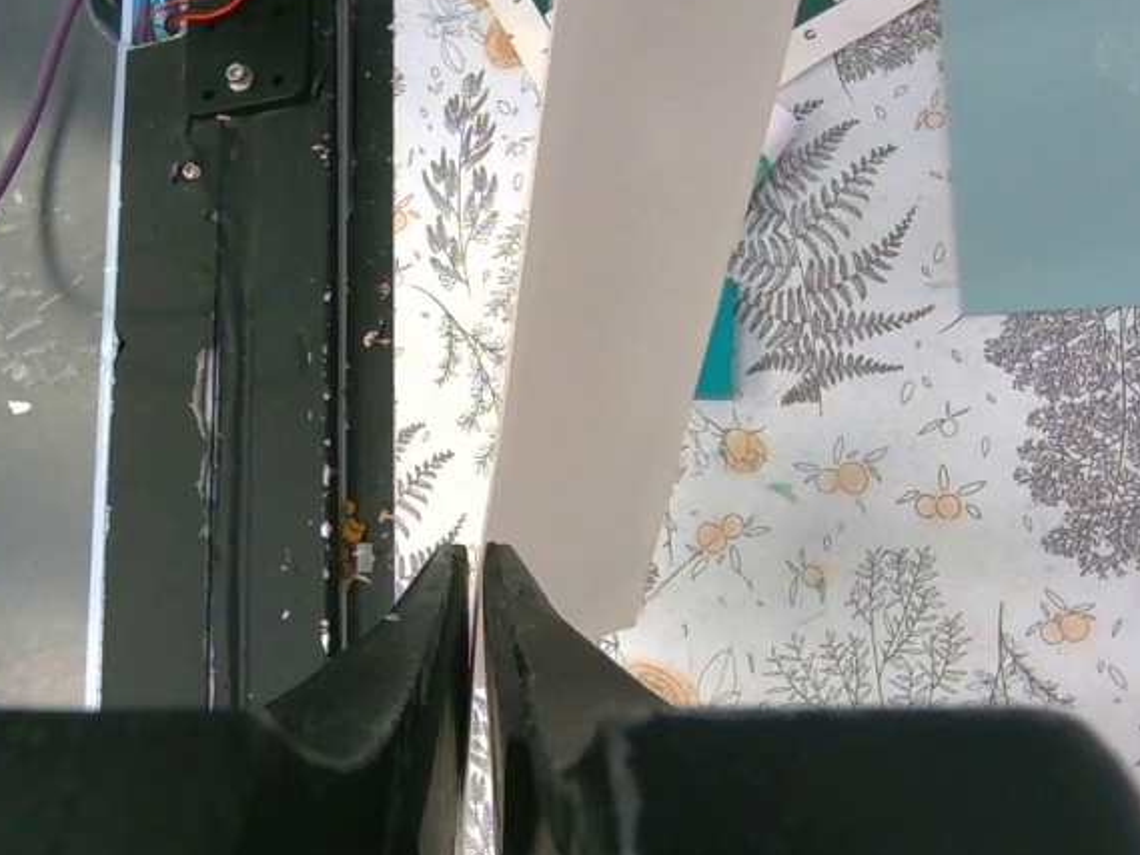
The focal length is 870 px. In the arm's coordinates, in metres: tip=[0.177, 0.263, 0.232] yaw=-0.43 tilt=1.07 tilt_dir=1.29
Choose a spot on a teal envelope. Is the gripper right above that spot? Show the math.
Teal envelope: pixel (1134, 99)
Spot straight below the gripper: (619, 591)
Error right in the image ≈ 0.212 m
Error up in the image ≈ 0.193 m
Image right, in the arm's axes = (cos(yaw), sin(yaw)) = (cos(-0.43), sin(-0.43)) = (0.909, -0.417)
Image up, in the arm's axes = (-sin(yaw), cos(yaw)) = (0.417, 0.909)
Move = error right · image right + error up · image up = 0.212 · (0.909, -0.417) + 0.193 · (0.417, 0.909) = (0.273, 0.087) m
New position = tip + move = (0.177, 0.263) + (0.273, 0.087) = (0.450, 0.350) m
Distance to move = √(0.273² + 0.087²) = 0.287 m
Lined up (within 0.02 m)? 0.287 ≥ 0.02, so no
